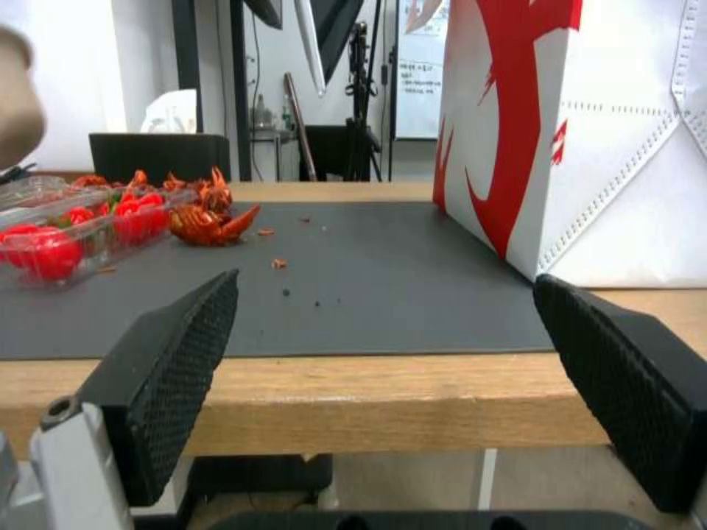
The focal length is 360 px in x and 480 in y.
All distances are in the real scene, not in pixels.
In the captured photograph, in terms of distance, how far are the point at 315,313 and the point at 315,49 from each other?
116.6 centimetres

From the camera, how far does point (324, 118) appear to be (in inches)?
106.23

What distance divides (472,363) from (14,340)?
0.840 feet

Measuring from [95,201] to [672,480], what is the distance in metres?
0.455

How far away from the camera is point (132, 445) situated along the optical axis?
0.233ft

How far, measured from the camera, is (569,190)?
9.71 inches

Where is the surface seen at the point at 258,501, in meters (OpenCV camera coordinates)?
(-0.298, 0.542, 1.091)

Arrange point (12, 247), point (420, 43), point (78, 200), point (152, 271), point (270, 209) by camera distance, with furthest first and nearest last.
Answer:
point (420, 43)
point (270, 209)
point (78, 200)
point (152, 271)
point (12, 247)

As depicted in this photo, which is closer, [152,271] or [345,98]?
[152,271]

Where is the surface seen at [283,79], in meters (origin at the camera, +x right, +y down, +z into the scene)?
(-0.530, -1.021, 2.597)

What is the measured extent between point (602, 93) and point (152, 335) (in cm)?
27.6

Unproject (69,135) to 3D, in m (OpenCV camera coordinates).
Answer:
(-0.588, -0.201, 0.725)

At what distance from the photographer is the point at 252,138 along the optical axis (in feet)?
5.777

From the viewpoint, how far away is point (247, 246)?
1.156 ft

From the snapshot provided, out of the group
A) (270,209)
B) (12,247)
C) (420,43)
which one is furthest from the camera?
(420,43)

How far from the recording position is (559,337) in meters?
0.109

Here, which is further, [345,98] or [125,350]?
[345,98]

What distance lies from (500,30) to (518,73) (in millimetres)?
45

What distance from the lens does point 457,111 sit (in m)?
0.395

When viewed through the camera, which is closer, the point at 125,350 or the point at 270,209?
the point at 125,350

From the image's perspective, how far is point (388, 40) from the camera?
245.2cm

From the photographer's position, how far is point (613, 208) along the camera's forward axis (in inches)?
9.92

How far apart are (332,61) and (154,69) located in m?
0.628
